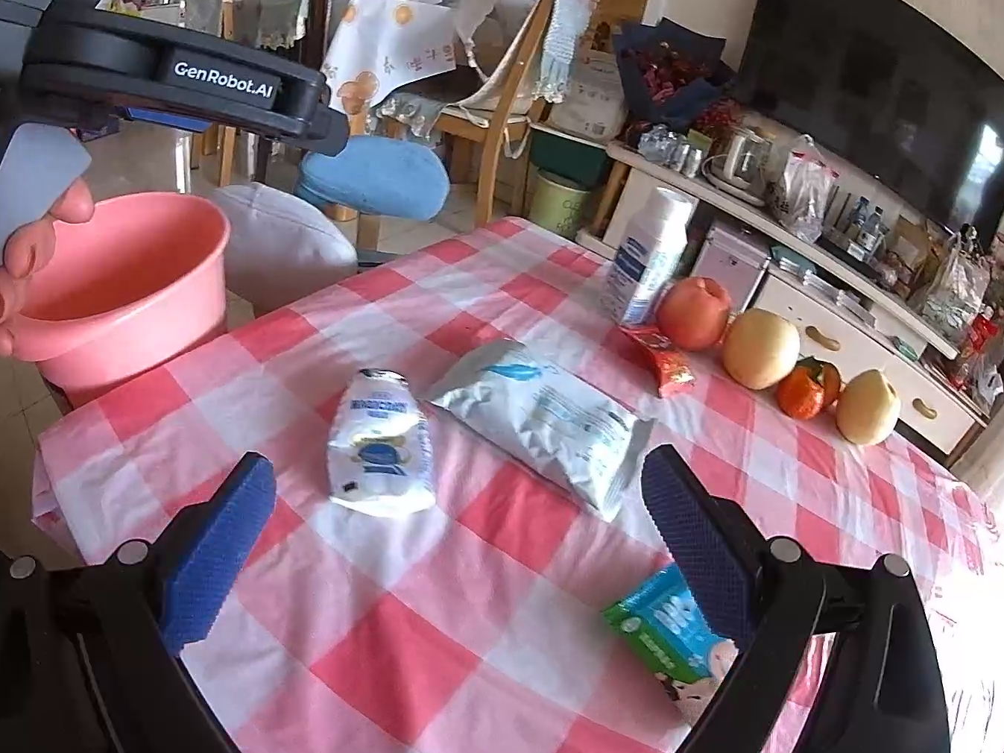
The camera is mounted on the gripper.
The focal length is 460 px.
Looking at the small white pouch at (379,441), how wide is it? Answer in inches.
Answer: 2.3 in
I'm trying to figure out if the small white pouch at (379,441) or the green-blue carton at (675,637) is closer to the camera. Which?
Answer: the green-blue carton
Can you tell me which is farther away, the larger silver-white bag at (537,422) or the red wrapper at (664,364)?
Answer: the red wrapper
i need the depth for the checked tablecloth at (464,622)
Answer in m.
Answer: 0.184 m
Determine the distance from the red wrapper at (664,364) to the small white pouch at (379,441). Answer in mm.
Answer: 248 mm
